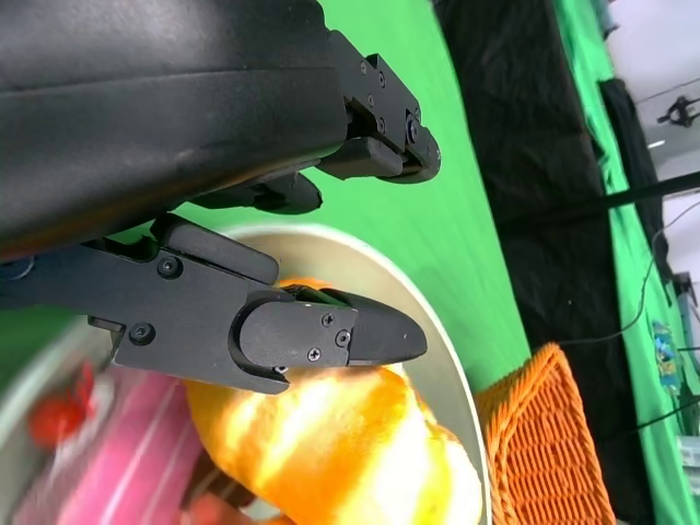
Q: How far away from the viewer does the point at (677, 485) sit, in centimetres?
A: approximately 74.2 cm
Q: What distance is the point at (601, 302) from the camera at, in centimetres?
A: approximately 75.6 cm
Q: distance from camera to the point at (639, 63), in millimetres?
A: approximately 1472 mm
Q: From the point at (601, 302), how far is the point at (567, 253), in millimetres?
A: approximately 104 mm
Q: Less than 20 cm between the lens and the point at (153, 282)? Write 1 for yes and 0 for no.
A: 1
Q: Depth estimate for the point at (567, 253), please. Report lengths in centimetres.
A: approximately 76.9 cm
